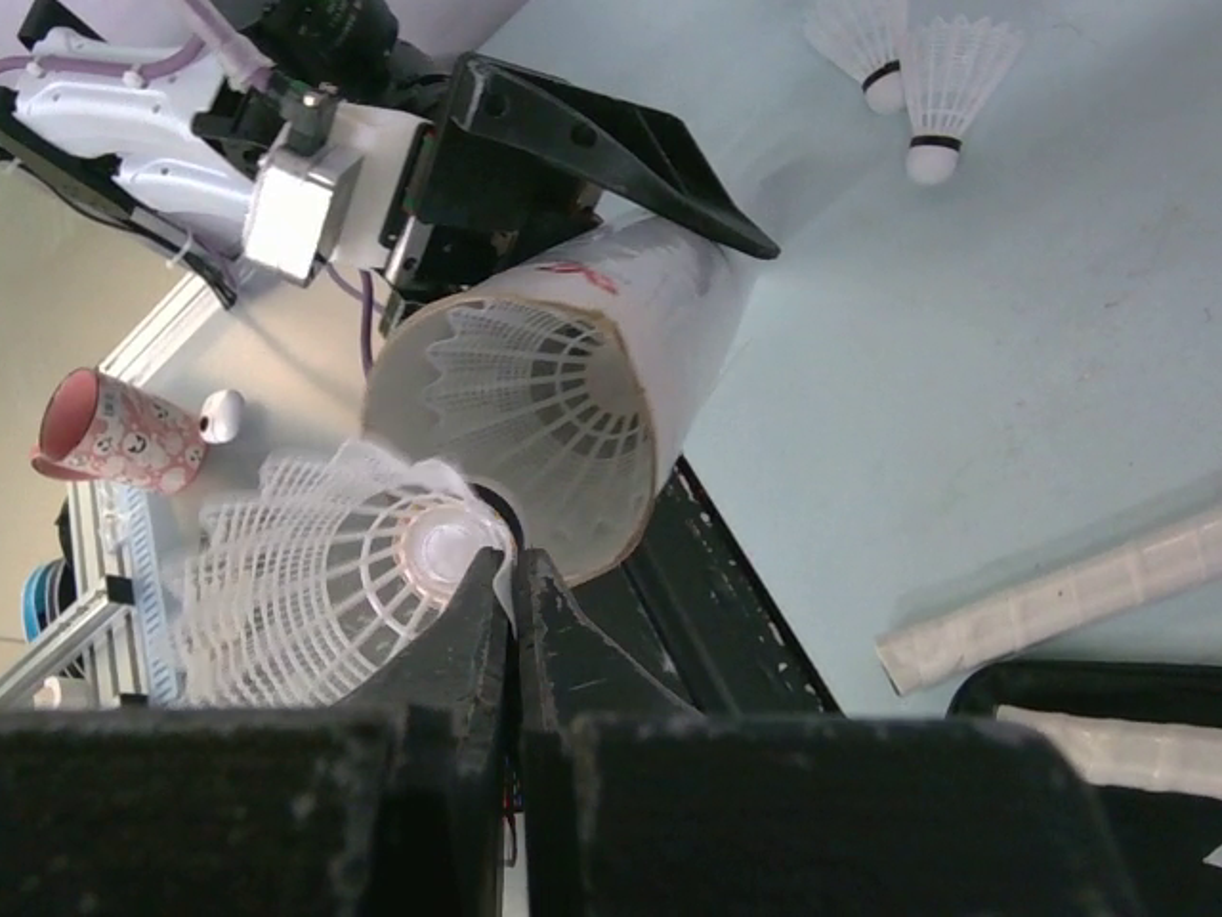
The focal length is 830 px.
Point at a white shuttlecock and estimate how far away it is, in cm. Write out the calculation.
Location: (963, 48)
Opposite edges: (903, 70), (978, 112)
Size in pixels = sqrt((978 - 903)**2 + (112 - 70)**2) = 86 px
Actual size ~ 4.9 cm
Distance = focal length * actual size / size in pixels = 830 * 4.9 / 86 = 47.3 cm
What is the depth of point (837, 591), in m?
0.435
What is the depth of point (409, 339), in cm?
16.9
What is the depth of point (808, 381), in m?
0.476
